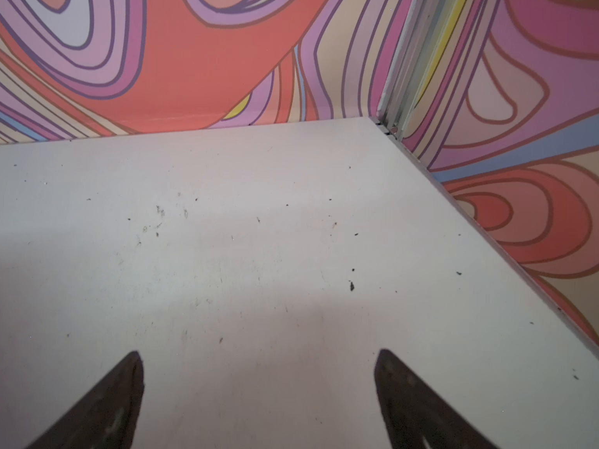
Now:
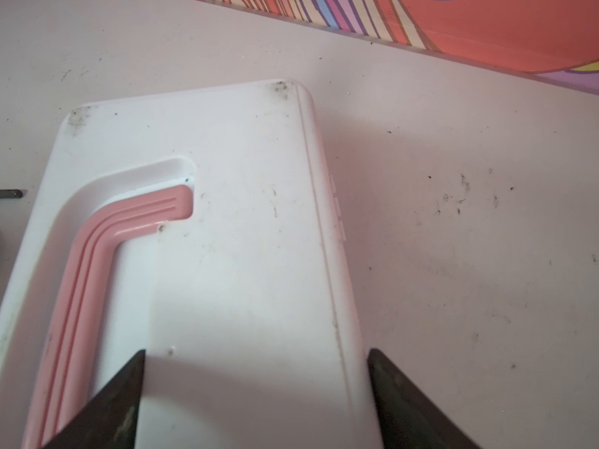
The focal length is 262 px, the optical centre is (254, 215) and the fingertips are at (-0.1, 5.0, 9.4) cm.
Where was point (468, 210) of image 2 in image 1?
[165, 229]
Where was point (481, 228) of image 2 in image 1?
[177, 238]
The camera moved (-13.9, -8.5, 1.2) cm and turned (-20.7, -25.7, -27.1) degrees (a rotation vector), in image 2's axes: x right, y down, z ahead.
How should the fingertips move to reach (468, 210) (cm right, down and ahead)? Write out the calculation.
Match in image 1: (165, 229)
Lens distortion: small
Without the rotation = (165, 229) rotated by (20.7, 25.7, 27.1) degrees = (308, 120)
Disparity in x = 308 - 468 = -160 px
Pixels from centre = 308 - 254 = 54 px
Depth = (focal length × move right - pixels from centre × move ahead) / disparity = (262 × (-13.9) - 54 × 1.2) / (-160) = (-3641.8 - 64.8) / (-160) = -3706.6 / (-160) = 23.2 cm
Right of the camera = (x - centre x) × depth / focal length = (468 - 254) × 23.2 / 262 = 18.9 cm
Down from the camera = (y - centre y) × depth / focal length = (210 - 215) × 23.2 / 262 = -0.4 cm
Offset = (right, down, depth) - fingertips = (18.9, -0.4, 23.2) - (-0.1, 5.0, 9.4) = (19.0, -5.4, 13.8) cm
Would the fingertips close on that exact spot? no
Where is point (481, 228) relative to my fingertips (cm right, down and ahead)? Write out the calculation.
Match in image 1: (177, 238)
Lens distortion: small
Without the rotation = (177, 238) rotated by (20.7, 25.7, 27.1) degrees = (314, 133)
Disparity in x = 314 - 481 = -167 px
Pixels from centre = 314 - 254 = 60 px
Depth = (focal length × move right - pixels from centre × move ahead) / disparity = (262 × (-13.9) - 60 × 1.2) / (-167) = (-3641.8 - 72) / (-167) = -3713.8 / (-167) = 22.2 cm
Right of the camera = (x - centre x) × depth / focal length = (481 - 254) × 22.2 / 262 = 19.2 cm
Down from the camera = (y - centre y) × depth / focal length = (228 - 215) × 22.2 / 262 = 1.1 cm
Offset = (right, down, depth) - fingertips = (19.2, 1.1, 22.2) - (-0.1, 5.0, 9.4) = (19.3, -3.9, 12.8) cm
Would the fingertips close on that exact spot? no
